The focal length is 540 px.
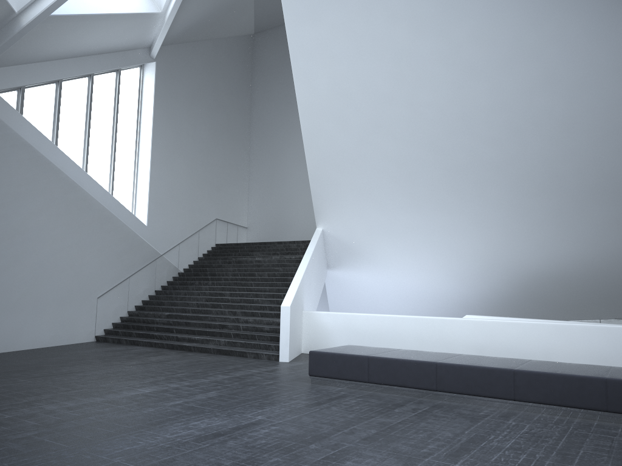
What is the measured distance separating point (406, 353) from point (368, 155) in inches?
256

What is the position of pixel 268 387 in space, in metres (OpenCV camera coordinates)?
(-0.70, 2.57, 8.96)

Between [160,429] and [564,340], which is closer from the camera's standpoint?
[160,429]

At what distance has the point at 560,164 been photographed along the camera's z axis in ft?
37.4

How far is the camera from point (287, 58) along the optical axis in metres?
26.4

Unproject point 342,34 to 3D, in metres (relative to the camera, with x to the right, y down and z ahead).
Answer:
(0.71, -4.42, 12.00)

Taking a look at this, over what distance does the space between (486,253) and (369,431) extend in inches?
374

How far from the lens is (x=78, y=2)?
12.9m

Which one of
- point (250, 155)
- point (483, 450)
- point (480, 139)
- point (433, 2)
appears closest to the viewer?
point (483, 450)

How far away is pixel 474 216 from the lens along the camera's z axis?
13883 mm

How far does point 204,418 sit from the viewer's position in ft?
21.9

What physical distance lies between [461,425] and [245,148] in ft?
70.7

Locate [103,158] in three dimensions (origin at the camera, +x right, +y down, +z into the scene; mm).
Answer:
(-6633, -2379, 17223)

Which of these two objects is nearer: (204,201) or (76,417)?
(76,417)

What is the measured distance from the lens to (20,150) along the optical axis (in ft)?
43.6

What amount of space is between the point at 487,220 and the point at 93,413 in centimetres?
1036

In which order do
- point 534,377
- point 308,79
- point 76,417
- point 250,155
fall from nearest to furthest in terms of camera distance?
point 76,417
point 534,377
point 308,79
point 250,155

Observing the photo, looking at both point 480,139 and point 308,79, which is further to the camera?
point 308,79

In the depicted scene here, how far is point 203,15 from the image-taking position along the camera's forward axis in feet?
62.5

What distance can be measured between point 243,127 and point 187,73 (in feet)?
17.9

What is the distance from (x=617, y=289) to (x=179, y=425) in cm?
1126

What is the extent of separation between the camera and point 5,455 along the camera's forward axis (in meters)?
5.09

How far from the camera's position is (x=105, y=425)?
6286 millimetres
